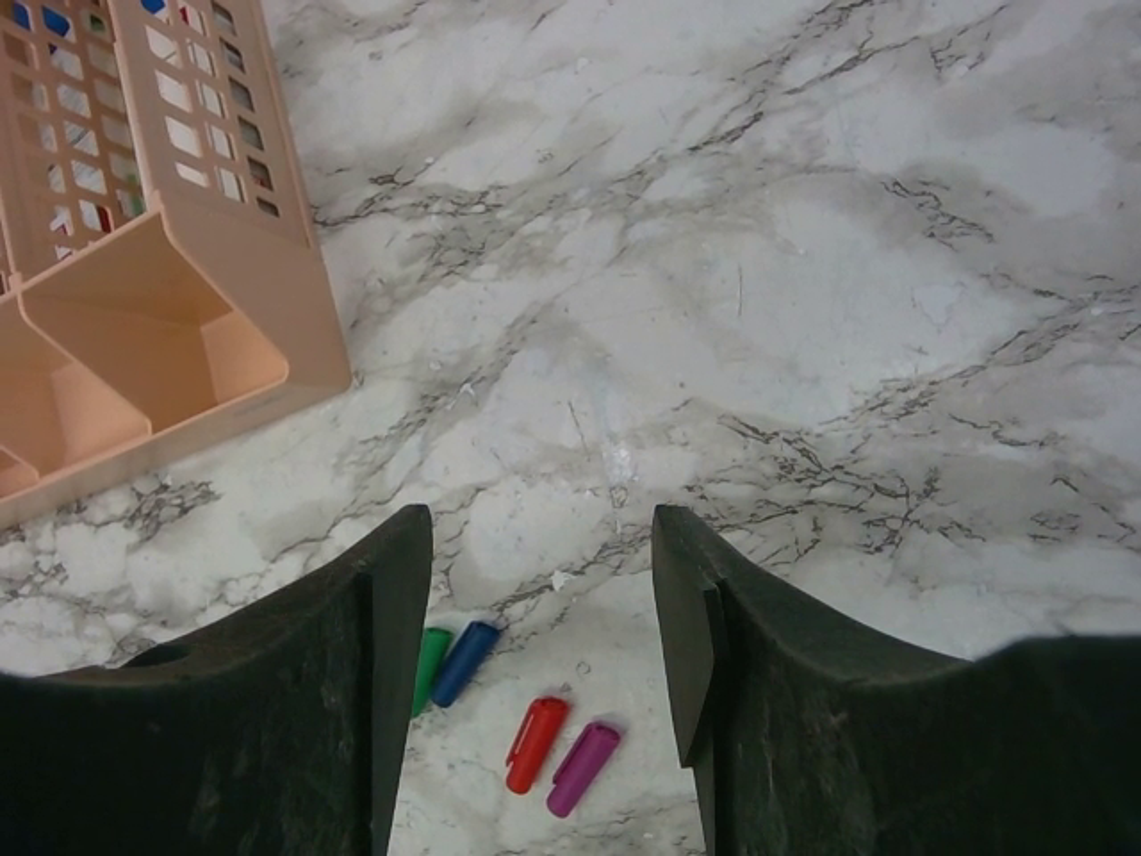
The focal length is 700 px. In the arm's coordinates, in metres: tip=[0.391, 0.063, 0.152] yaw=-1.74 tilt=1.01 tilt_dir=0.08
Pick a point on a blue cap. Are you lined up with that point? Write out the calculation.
Blue cap: at (467, 660)
Where the gripper would land, going straight down: (677, 503)
Error right in the picture ≈ -0.089 m
Error up in the picture ≈ -0.066 m
Picture right, in the arm's axes = (cos(yaw), sin(yaw)) = (cos(-1.74), sin(-1.74)) = (-0.168, -0.986)
Picture up, in the arm's axes = (-sin(yaw), cos(yaw)) = (0.986, -0.168)
Move = error right × picture right + error up × picture up = -0.089 × (-0.168, -0.986) + (-0.066) × (0.986, -0.168) = (-0.050, 0.099) m
Target = tip + move = (0.391, 0.063) + (-0.050, 0.099) = (0.341, 0.162) m
Distance to move = √((-0.050)² + 0.099²) = 0.111 m
Lined up (within 0.02 m)? 0.111 ≥ 0.02, so no
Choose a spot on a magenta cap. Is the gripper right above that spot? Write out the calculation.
Magenta cap: at (583, 767)
Where the gripper would land, going straight down: (677, 503)
Error right in the picture ≈ -0.039 m
Error up in the picture ≈ -0.104 m
Picture right, in the arm's axes = (cos(yaw), sin(yaw)) = (cos(-1.74), sin(-1.74)) = (-0.168, -0.986)
Picture up, in the arm's axes = (-sin(yaw), cos(yaw)) = (0.986, -0.168)
Move = error right × picture right + error up × picture up = -0.039 × (-0.168, -0.986) + (-0.104) × (0.986, -0.168) = (-0.096, 0.056) m
Target = tip + move = (0.391, 0.063) + (-0.096, 0.056) = (0.295, 0.119) m
Distance to move = √((-0.096)² + 0.056²) = 0.111 m
Lined up (within 0.02 m)? 0.111 ≥ 0.02, so no
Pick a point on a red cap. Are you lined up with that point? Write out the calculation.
Red cap: at (533, 744)
Where the gripper would land, going straight down: (677, 503)
Error right in the picture ≈ -0.059 m
Error up in the picture ≈ -0.097 m
Picture right, in the arm's axes = (cos(yaw), sin(yaw)) = (cos(-1.74), sin(-1.74)) = (-0.168, -0.986)
Picture up, in the arm's axes = (-sin(yaw), cos(yaw)) = (0.986, -0.168)
Move = error right × picture right + error up × picture up = -0.059 × (-0.168, -0.986) + (-0.097) × (0.986, -0.168) = (-0.086, 0.074) m
Target = tip + move = (0.391, 0.063) + (-0.086, 0.074) = (0.305, 0.137) m
Distance to move = √((-0.086)² + 0.074²) = 0.113 m
Lined up (within 0.02 m)? 0.113 ≥ 0.02, so no
